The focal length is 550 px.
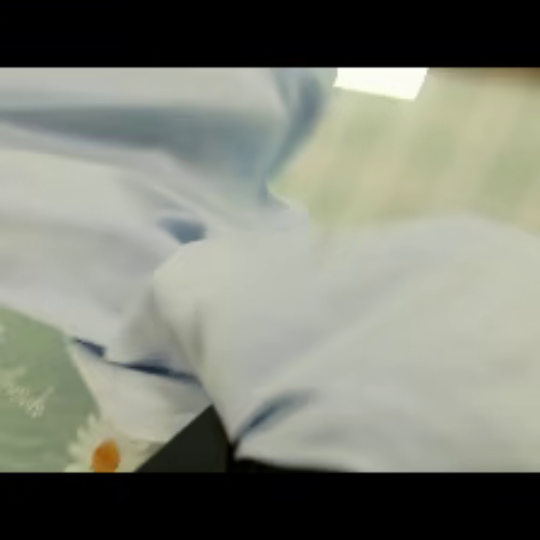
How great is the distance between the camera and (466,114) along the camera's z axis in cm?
50.1

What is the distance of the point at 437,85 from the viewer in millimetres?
524

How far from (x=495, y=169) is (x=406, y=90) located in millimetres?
129

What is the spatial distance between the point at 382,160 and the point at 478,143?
8.6cm

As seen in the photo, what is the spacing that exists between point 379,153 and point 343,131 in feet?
0.170

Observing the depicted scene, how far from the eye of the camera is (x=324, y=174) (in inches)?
22.30

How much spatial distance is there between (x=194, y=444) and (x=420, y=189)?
43.2cm

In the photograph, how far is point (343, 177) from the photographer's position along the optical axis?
55.4cm

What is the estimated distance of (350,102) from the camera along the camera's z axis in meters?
0.575

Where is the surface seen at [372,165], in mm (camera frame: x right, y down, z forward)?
(135, -132, 540)

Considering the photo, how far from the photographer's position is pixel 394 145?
20.93 inches

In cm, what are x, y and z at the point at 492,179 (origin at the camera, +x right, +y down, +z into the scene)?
(22.4, -10.4, 48.0)

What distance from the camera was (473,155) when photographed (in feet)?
1.612

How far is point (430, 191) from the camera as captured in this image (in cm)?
50.7

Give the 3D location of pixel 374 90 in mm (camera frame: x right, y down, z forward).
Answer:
(144, -216, 569)

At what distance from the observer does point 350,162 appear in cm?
55.3
